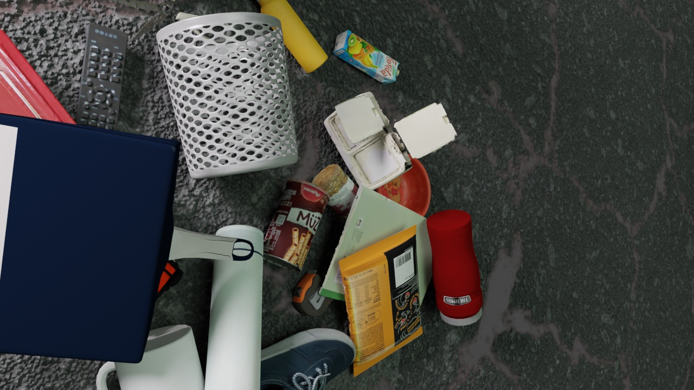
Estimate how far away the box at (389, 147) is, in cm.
74.2
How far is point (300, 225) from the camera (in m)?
0.701
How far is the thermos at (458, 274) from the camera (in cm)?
90.1
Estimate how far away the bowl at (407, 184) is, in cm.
88.7
